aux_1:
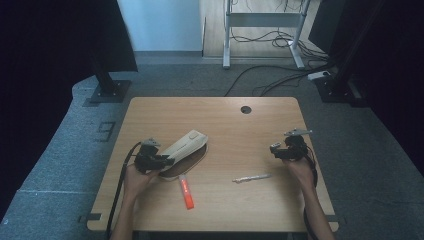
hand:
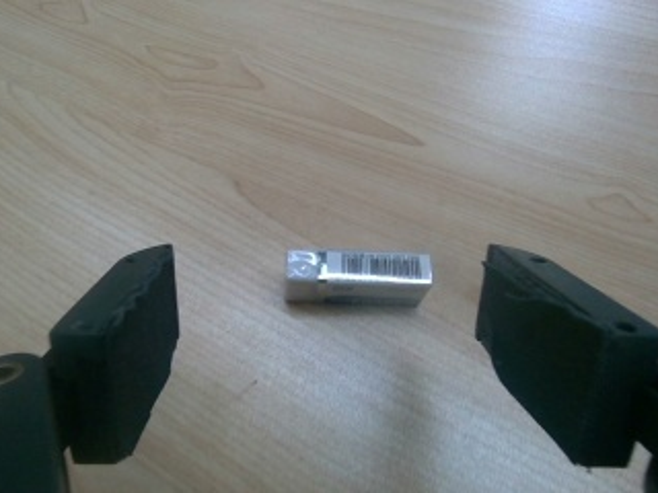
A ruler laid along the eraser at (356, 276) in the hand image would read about 43 mm.
